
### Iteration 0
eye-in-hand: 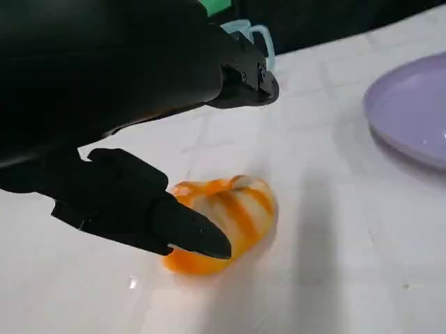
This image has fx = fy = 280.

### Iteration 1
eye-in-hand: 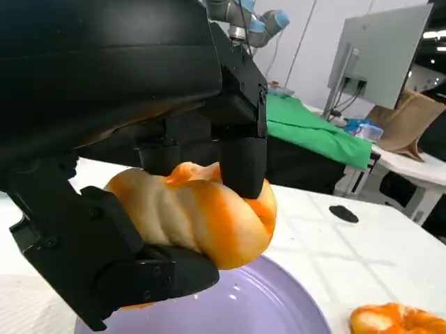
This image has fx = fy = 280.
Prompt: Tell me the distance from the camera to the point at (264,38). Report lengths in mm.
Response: 1167

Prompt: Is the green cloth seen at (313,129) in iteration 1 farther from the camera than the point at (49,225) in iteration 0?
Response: Yes

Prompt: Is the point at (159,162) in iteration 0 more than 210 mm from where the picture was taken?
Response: Yes

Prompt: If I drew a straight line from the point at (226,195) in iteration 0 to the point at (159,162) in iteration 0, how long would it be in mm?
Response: 186

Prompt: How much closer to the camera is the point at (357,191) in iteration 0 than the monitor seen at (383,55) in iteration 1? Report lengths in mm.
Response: 840

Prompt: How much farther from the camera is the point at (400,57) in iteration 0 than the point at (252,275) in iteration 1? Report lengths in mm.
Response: 101

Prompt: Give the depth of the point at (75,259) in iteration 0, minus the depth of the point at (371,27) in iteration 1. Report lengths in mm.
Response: -873

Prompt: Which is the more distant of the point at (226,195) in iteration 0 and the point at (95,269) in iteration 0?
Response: point at (95,269) in iteration 0

